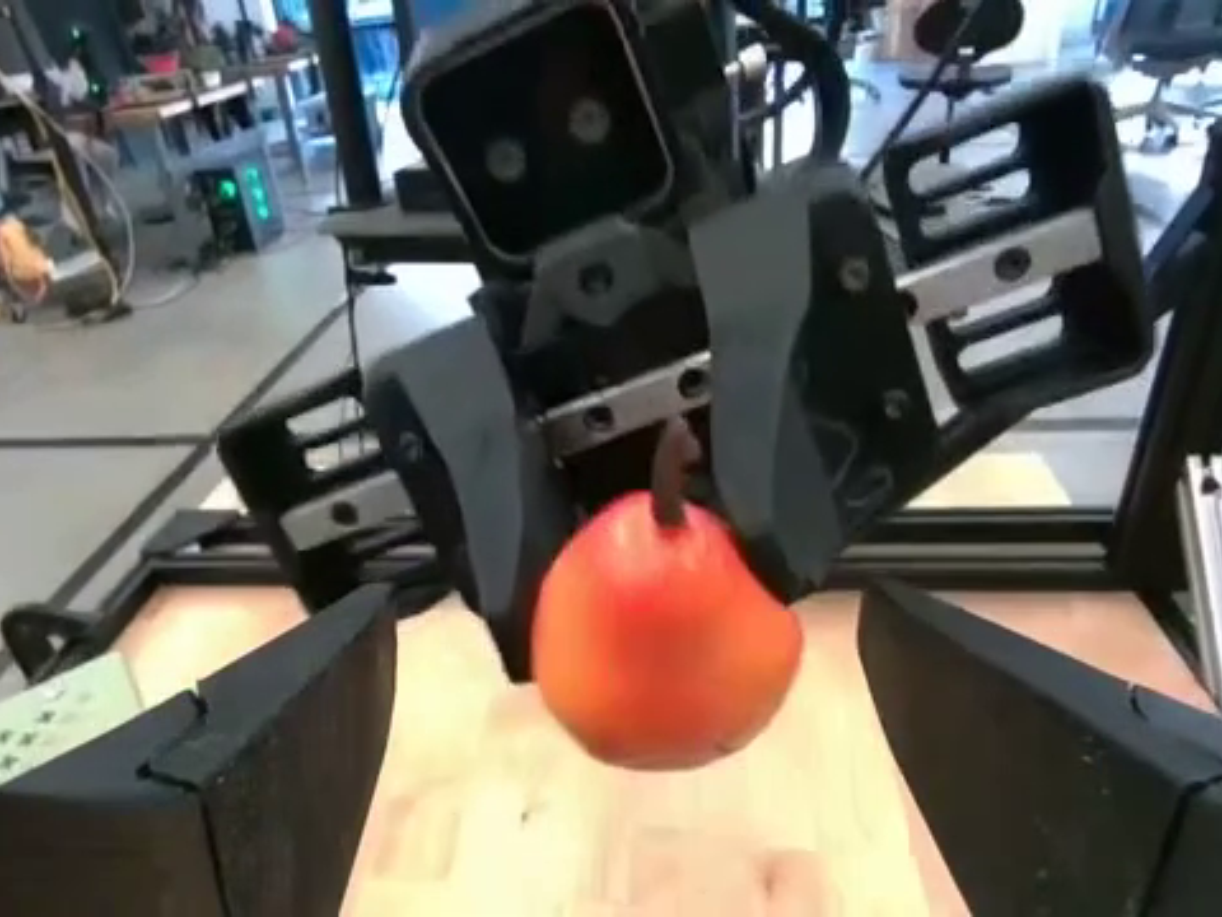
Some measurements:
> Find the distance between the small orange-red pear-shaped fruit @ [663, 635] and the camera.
About 9 cm.
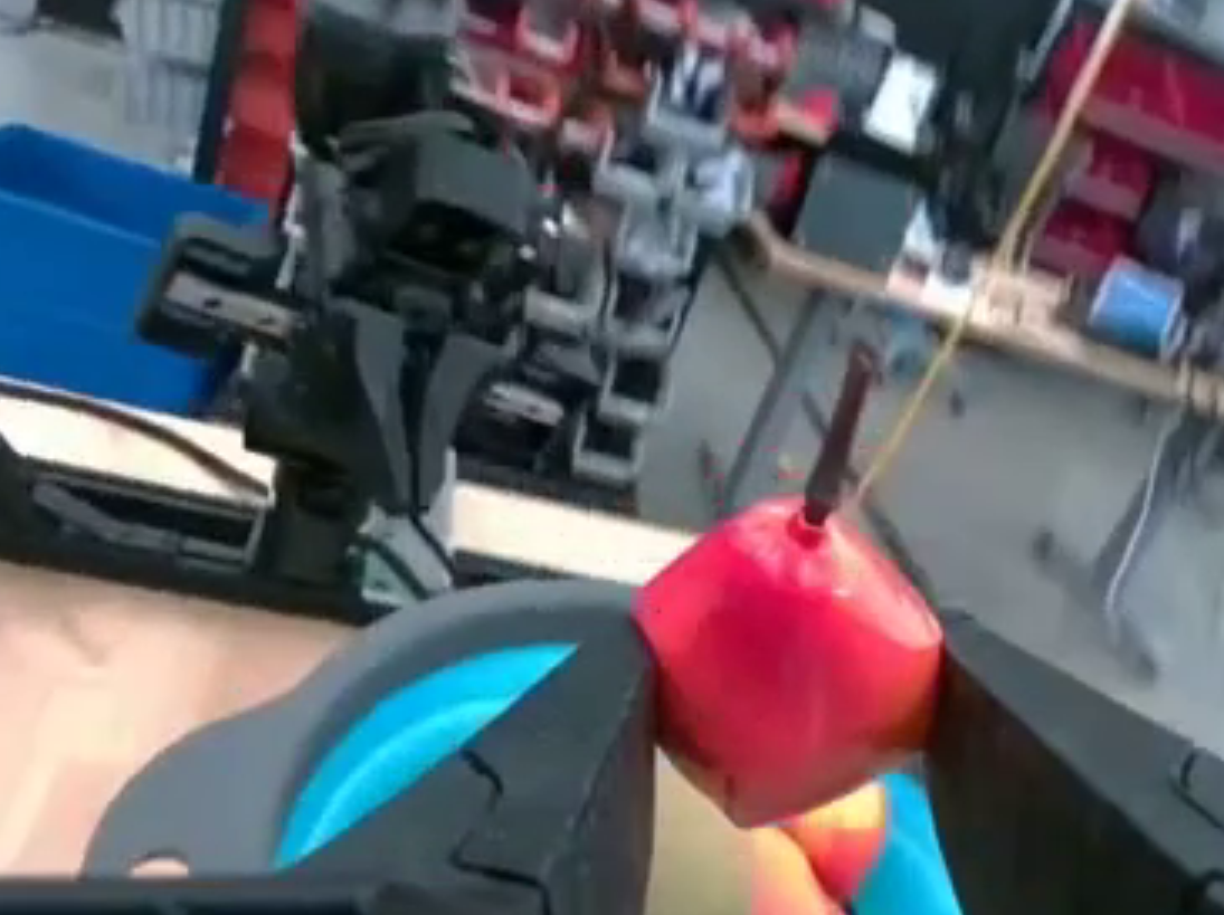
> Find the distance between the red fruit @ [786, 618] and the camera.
About 9 cm.
